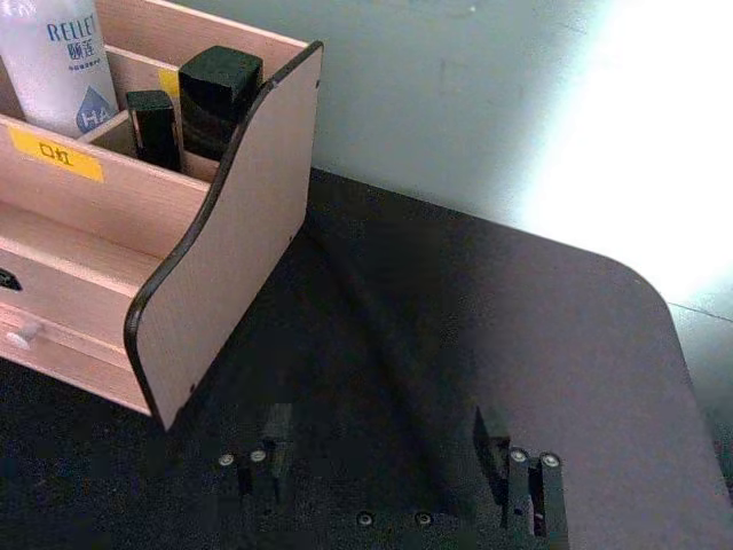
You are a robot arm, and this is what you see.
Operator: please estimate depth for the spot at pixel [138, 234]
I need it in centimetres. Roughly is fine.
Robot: approx. 24 centimeters
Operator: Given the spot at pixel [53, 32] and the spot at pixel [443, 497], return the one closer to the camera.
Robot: the spot at pixel [53, 32]
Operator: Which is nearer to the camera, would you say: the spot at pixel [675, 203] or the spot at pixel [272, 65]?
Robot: the spot at pixel [272, 65]
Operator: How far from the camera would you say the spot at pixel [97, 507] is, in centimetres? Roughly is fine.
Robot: approx. 21 centimeters
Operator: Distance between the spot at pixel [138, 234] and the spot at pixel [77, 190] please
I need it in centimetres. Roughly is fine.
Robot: approx. 4 centimeters
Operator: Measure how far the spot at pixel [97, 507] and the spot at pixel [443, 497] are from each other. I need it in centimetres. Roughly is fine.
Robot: approx. 17 centimeters
